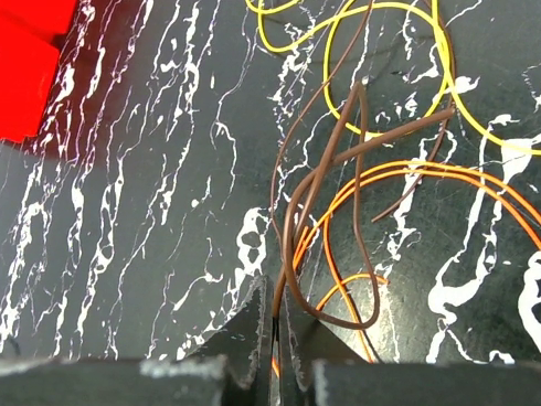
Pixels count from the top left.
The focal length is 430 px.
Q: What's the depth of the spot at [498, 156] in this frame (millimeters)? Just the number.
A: 209
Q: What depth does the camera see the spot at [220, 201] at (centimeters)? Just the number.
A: 30.8
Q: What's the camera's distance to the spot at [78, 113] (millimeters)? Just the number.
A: 446
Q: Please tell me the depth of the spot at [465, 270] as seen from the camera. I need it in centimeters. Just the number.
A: 20.5
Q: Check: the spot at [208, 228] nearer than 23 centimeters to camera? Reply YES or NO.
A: NO
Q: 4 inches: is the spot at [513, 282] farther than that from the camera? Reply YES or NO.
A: YES
